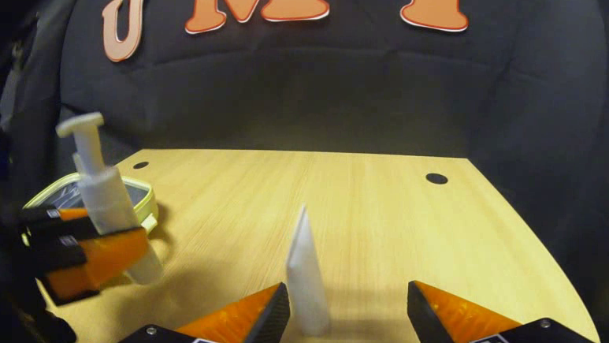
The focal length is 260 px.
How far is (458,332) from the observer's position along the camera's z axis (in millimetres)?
72

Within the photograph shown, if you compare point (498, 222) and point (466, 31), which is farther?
point (466, 31)

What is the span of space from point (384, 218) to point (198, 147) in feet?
1.947

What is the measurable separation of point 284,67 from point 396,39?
0.266 m

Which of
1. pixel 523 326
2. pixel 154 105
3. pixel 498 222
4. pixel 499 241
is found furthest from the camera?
pixel 154 105

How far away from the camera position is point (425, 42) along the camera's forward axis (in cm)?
45.3

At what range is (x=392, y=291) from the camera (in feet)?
0.878

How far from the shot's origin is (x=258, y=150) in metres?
0.717

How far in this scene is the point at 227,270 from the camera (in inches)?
12.82

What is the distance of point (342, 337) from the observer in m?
0.216

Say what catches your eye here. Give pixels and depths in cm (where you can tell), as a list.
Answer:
- tube [306,276]
- counter [371,217]: 42.1 cm

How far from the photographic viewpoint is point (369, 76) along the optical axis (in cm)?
53.2

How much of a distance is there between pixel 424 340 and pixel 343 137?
592 millimetres

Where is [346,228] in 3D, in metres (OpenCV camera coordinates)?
(0.067, 0.106, 0.401)

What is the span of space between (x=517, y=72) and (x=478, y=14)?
198mm

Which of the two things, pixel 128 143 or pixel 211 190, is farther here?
pixel 128 143

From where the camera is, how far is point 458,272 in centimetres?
27.6

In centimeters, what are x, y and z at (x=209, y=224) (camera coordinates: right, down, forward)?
(-17.7, 10.7, 43.3)
